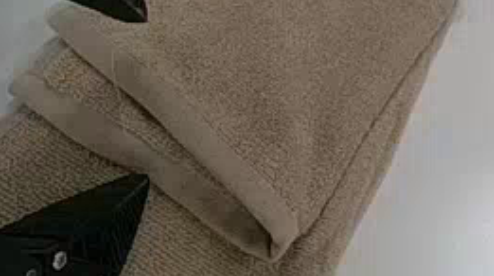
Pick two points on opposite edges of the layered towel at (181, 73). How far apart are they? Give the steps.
Real size ~ 19.6 cm
Endpoints: (75, 7), (372, 193)
Apparent size = sqrt((372 - 75)**2 + (193 - 7)**2) = 350 px
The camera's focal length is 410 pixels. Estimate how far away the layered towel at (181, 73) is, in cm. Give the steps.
Depth = focal length * real size / apparent size = 410 * 19.6 / 350 = 23.0 cm
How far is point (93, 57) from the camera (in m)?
0.214
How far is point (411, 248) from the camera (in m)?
0.237
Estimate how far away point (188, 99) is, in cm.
22.2
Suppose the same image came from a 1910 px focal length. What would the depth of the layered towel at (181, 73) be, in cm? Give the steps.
Depth = focal length * real size / apparent size = 1910 * 19.6 / 350 = 107.0 cm
